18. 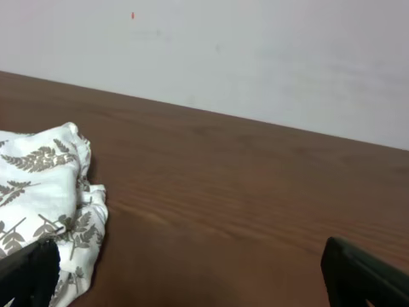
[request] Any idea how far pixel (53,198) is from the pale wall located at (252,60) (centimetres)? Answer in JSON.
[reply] {"estimate_cm": 44.9}
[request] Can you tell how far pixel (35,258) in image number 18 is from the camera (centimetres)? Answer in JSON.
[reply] {"estimate_cm": 8.2}
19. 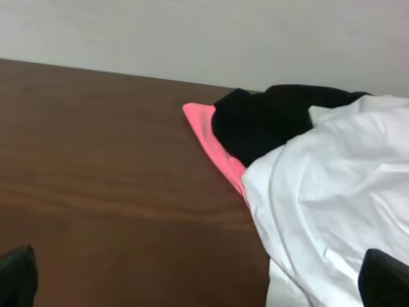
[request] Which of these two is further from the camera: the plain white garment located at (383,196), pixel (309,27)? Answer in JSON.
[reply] {"estimate": "pixel (309,27)"}
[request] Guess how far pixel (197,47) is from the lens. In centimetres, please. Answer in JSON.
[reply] {"estimate_cm": 55.0}
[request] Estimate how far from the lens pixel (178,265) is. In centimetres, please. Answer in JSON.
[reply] {"estimate_cm": 28.6}
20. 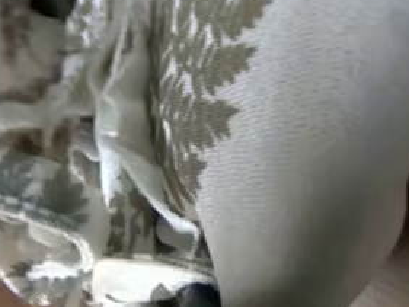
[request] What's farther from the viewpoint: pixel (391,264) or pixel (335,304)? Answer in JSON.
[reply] {"estimate": "pixel (391,264)"}
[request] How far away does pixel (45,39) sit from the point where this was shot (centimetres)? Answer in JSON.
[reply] {"estimate_cm": 20.0}
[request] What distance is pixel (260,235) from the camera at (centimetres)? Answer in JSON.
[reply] {"estimate_cm": 7.2}
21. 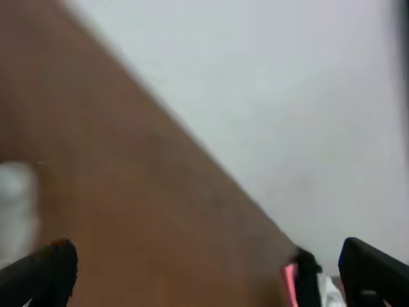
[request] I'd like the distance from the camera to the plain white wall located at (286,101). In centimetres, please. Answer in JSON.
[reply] {"estimate_cm": 47.5}
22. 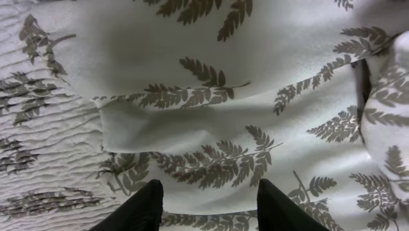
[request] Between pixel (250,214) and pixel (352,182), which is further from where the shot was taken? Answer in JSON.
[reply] {"estimate": "pixel (352,182)"}
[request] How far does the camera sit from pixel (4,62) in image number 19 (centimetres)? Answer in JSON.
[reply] {"estimate_cm": 55.4}
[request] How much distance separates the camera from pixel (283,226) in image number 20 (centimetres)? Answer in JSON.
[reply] {"estimate_cm": 7.1}
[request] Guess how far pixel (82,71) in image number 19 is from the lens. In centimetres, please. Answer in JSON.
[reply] {"estimate_cm": 57.2}
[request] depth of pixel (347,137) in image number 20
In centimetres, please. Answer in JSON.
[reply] {"estimate_cm": 6.8}
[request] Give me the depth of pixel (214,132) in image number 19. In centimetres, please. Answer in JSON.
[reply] {"estimate_cm": 43.4}
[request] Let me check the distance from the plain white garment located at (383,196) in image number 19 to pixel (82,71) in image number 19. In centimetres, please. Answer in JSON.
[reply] {"estimate_cm": 50.0}
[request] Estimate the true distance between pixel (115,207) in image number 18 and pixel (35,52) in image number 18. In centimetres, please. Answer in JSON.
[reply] {"estimate_cm": 45.9}
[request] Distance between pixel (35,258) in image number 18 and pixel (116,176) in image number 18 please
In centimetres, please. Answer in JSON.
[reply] {"estimate_cm": 29.4}
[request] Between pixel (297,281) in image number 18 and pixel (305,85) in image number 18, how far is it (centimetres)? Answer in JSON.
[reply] {"estimate_cm": 39.8}
